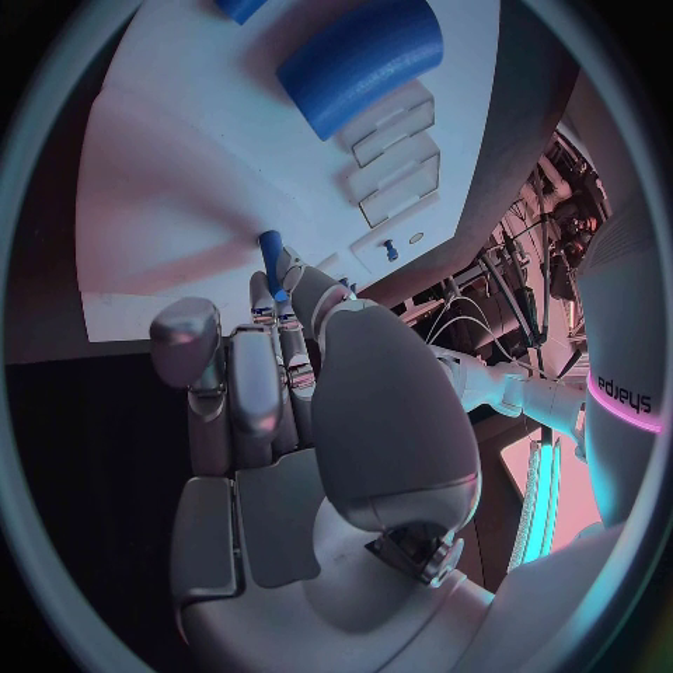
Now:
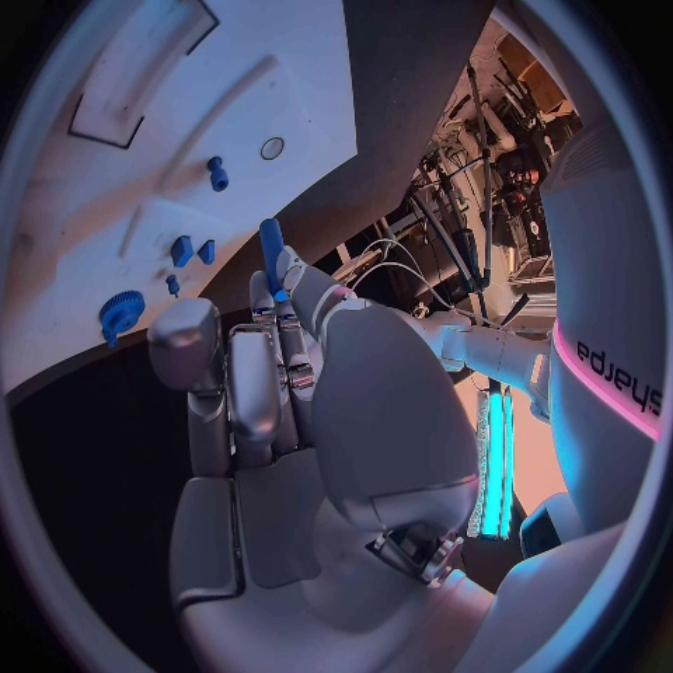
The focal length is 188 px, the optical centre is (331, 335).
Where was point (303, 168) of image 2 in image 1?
[421, 246]
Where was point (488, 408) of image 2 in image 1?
[539, 458]
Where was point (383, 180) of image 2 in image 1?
[463, 249]
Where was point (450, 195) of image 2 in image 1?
[513, 253]
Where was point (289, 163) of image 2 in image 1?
[416, 244]
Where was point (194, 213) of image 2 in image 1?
[356, 267]
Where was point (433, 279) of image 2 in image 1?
[498, 332]
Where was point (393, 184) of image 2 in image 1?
[469, 251]
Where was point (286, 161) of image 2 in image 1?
[415, 243]
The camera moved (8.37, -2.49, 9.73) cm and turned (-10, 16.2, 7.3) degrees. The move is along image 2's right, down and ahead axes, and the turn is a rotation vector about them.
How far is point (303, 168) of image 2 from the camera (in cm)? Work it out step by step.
Match in image 1: (421, 246)
Lens distortion: too large to triangulate
Depth by eye ≈ 18.8 cm
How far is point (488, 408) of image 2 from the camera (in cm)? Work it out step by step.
Match in image 1: (539, 458)
Lens distortion: too large to triangulate
Depth by eye ≈ 46.8 cm
